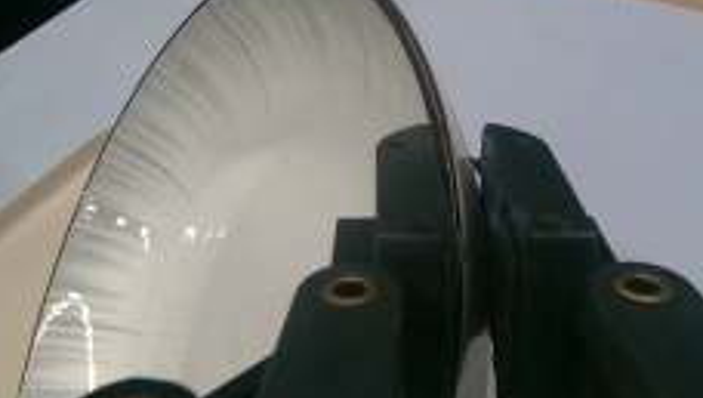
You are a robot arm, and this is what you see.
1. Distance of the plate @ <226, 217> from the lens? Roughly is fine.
Looks like 8 inches.
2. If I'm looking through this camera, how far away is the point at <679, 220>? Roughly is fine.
It's 11 inches away.
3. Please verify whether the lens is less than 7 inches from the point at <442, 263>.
yes
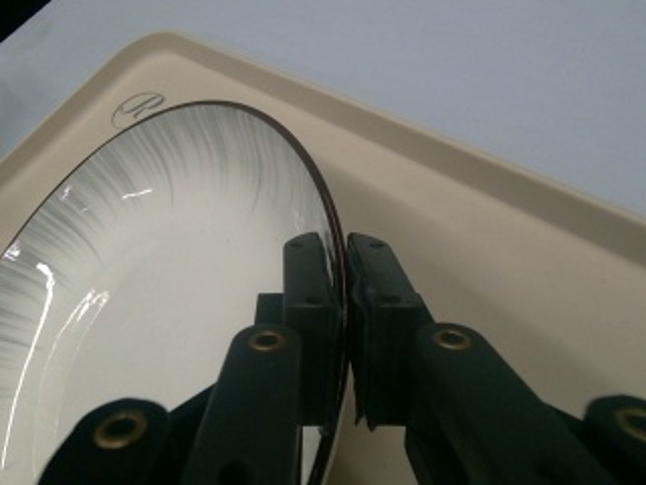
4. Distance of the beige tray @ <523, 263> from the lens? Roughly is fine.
Looks like 6 inches.
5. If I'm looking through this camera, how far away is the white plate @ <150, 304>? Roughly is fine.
It's 7 inches away.
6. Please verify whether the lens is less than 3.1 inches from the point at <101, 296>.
no
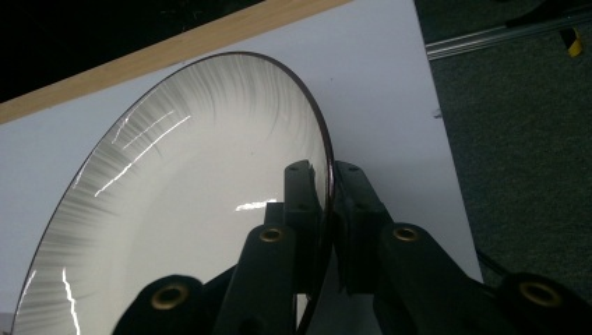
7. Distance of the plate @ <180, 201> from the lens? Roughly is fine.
Looks like 7 inches.
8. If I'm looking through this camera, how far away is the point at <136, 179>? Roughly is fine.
It's 7 inches away.
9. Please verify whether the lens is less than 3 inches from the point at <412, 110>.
no
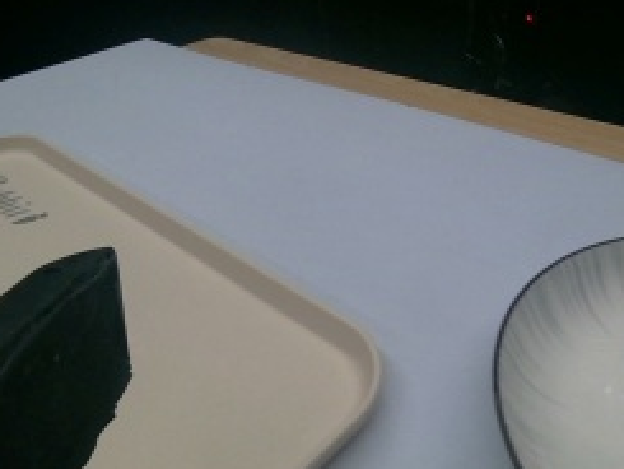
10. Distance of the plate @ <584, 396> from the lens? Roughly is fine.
Looks like 8 inches.
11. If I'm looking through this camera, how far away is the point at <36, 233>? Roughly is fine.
It's 13 inches away.
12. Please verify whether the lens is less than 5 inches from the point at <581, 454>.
no
